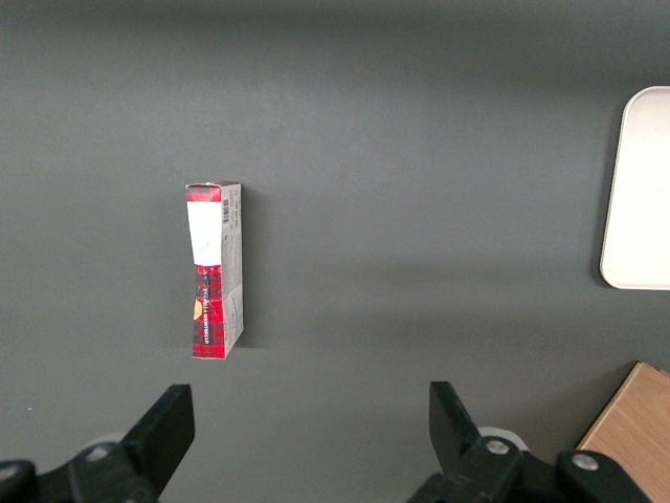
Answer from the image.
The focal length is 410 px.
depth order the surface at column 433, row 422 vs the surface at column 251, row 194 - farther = surface at column 251, row 194
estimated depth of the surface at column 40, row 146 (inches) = 19.8
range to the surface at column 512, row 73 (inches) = 19.5
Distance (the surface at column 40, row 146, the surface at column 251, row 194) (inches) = 10.6
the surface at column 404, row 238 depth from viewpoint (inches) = 21.0
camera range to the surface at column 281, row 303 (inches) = 21.6
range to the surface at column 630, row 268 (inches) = 21.4
